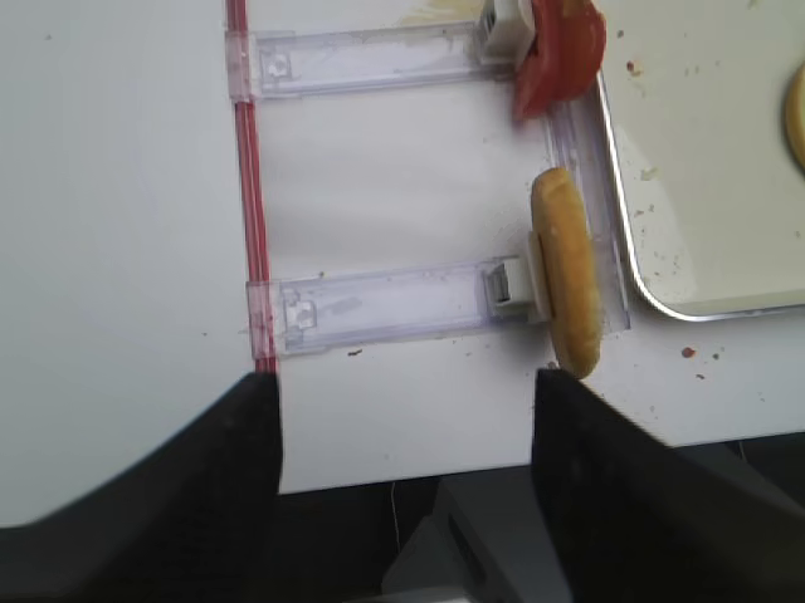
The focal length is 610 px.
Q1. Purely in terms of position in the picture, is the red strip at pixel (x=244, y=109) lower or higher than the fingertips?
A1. higher

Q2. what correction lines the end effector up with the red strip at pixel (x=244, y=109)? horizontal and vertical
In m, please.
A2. 0.083 m left, 0.031 m up

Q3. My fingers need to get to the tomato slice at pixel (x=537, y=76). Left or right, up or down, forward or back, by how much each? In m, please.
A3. 0.064 m right, 0.050 m up, 0.201 m forward

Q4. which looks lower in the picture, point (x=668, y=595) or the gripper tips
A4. point (x=668, y=595)

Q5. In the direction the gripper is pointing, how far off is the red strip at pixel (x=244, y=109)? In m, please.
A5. 0.234 m

